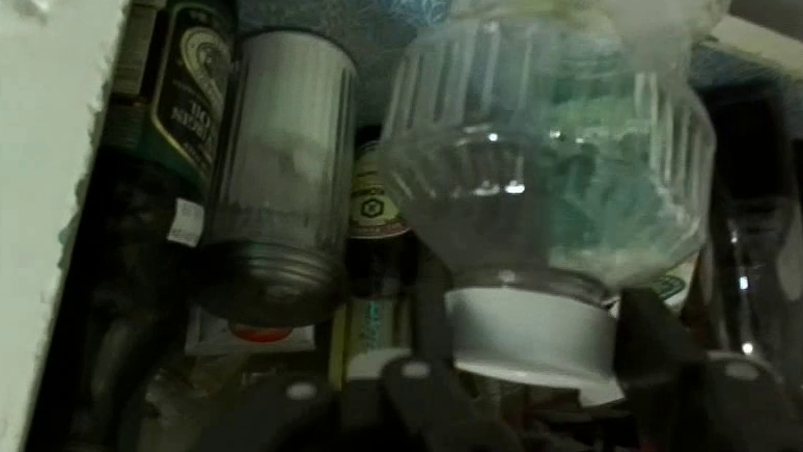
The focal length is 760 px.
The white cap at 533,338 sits 148 mm from the camera.
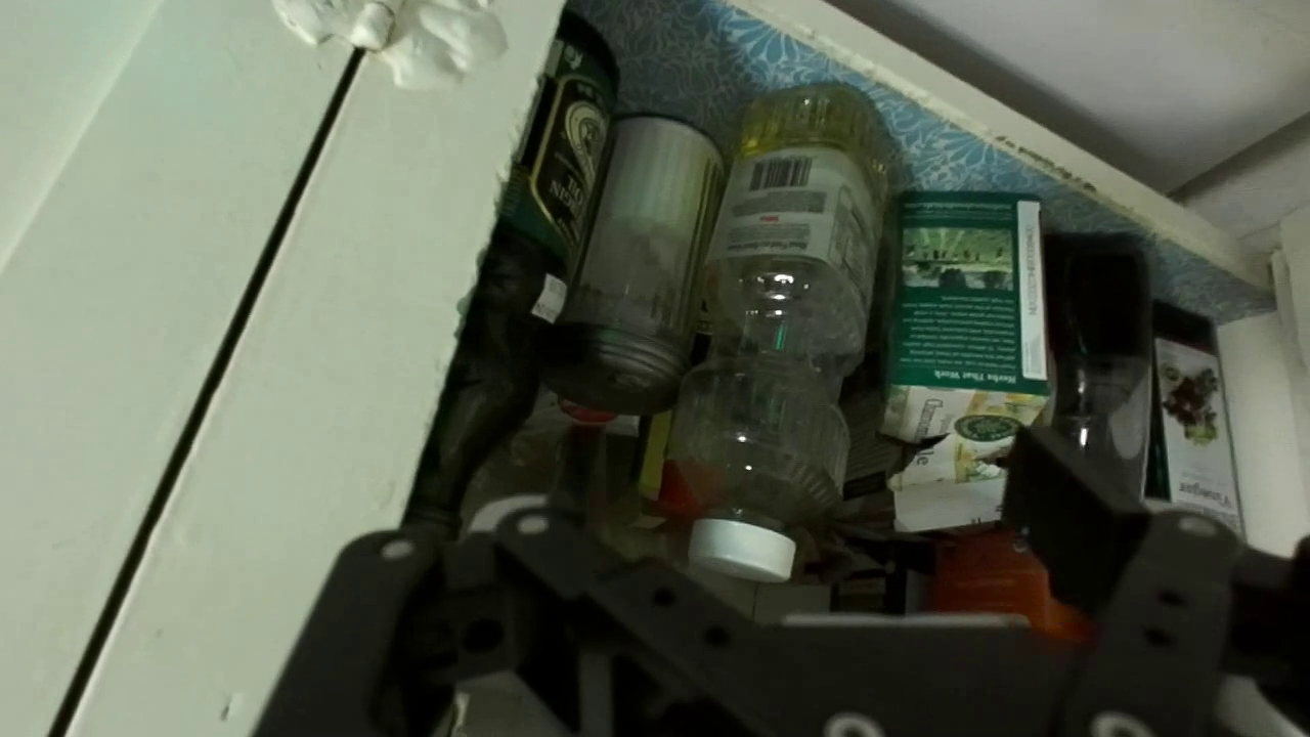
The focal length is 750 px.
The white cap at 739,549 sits 275 mm from the camera.
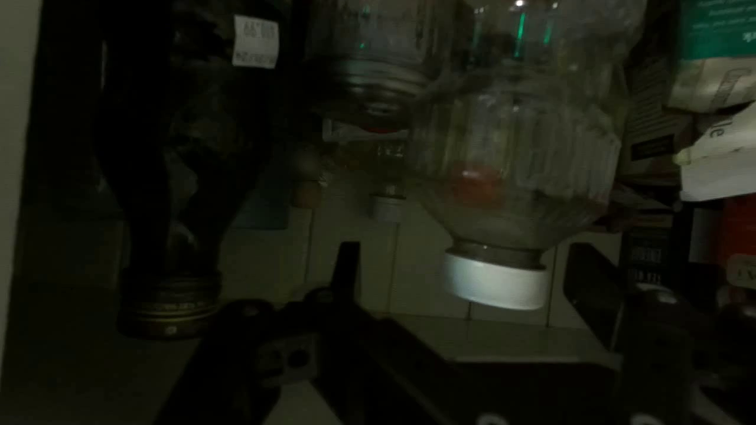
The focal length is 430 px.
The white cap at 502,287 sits 147 mm from the camera.
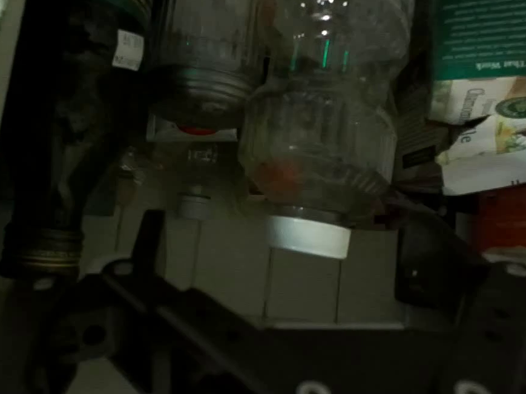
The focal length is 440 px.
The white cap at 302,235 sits 198 mm from the camera.
